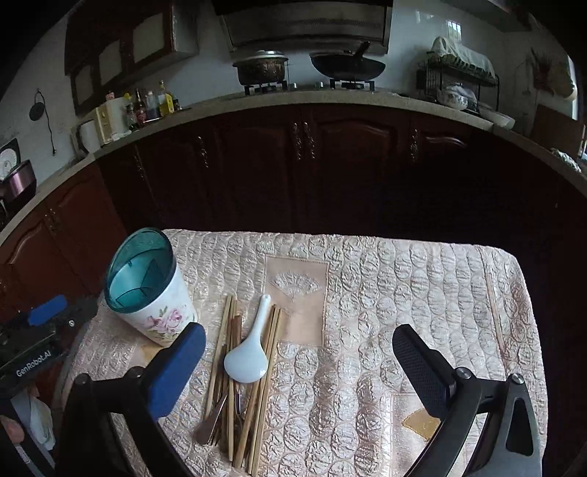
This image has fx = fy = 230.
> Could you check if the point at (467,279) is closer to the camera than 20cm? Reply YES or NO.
NO.
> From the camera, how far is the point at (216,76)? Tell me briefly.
Around 99.4cm.
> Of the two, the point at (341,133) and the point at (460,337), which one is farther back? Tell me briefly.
The farther one is the point at (341,133).
